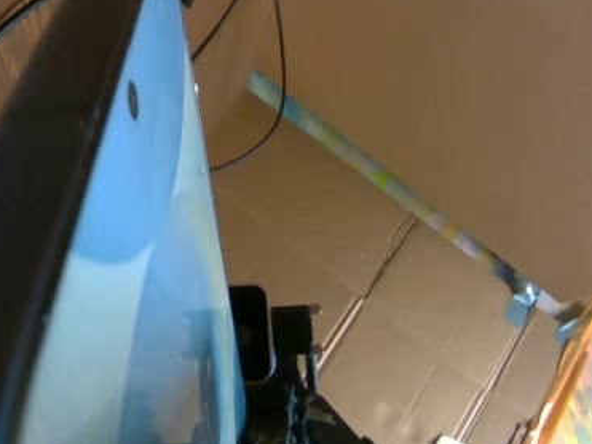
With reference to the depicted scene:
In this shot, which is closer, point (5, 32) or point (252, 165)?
point (5, 32)

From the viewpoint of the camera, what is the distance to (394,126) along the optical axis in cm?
93.1

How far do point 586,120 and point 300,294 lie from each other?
54.3 cm

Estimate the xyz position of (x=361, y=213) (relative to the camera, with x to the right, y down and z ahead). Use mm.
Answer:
(128, -17, 1071)

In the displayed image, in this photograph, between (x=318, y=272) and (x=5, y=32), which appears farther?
(x=318, y=272)

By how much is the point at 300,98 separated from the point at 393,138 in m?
0.198

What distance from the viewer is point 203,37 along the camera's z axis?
0.605 metres

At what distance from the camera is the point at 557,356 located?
3.648 ft

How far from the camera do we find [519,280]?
1.125m

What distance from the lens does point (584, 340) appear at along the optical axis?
109.3cm

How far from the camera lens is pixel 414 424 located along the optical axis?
1.015 metres

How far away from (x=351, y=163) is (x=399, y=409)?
490 millimetres

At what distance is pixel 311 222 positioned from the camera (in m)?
1.044

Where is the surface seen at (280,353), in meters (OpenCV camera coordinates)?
(-0.007, 0.057, 0.224)

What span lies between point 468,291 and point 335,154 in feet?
1.262

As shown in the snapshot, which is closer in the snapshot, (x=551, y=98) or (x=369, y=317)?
(x=551, y=98)

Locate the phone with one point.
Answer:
(106, 310)

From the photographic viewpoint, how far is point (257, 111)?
107.1 centimetres
